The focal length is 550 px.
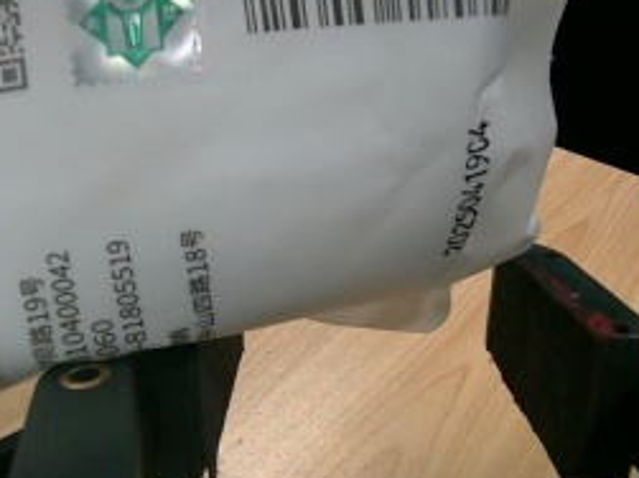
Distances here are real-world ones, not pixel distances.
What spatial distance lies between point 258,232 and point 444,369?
177mm

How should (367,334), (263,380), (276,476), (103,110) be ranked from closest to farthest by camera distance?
(103,110)
(276,476)
(263,380)
(367,334)

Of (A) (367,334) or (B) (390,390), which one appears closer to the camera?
(B) (390,390)

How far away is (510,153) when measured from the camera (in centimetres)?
6.2

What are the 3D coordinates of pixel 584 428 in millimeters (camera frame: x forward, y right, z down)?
(70, 34, 24)

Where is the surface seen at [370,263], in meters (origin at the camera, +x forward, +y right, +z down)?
(0.062, 0.006, 0.003)

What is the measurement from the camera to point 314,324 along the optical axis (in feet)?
0.757

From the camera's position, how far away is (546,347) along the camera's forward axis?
0.078m

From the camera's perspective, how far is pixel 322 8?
5.4 cm

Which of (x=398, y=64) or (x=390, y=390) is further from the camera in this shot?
(x=390, y=390)

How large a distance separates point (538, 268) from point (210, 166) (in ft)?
0.179

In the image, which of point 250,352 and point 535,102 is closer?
point 535,102

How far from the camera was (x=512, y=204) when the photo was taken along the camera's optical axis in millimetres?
65

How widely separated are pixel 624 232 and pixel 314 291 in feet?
0.971

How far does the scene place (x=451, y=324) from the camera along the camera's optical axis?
237 mm

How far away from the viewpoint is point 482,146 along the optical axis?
0.197ft

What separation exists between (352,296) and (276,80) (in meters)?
0.026

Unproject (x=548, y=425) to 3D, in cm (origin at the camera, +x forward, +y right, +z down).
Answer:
(7.8, 3.3, 2.7)

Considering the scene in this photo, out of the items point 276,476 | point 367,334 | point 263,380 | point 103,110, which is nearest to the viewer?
point 103,110

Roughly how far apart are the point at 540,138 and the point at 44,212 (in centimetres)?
5.3

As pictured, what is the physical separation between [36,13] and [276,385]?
17.1 centimetres

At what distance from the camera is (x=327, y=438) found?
0.615ft

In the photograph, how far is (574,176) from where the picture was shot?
1.149 feet
